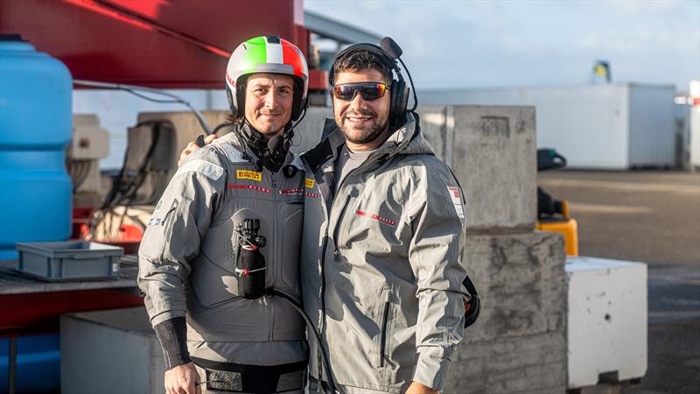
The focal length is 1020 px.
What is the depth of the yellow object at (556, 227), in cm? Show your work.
Opposite edges: (536, 228), (578, 228)
Real span ≈ 33.3 cm
Span in the image = 578 − 536 = 42 px
Distance = focal length × real span / span in the image = 1020 × 33.3 / 42 = 808.7 cm
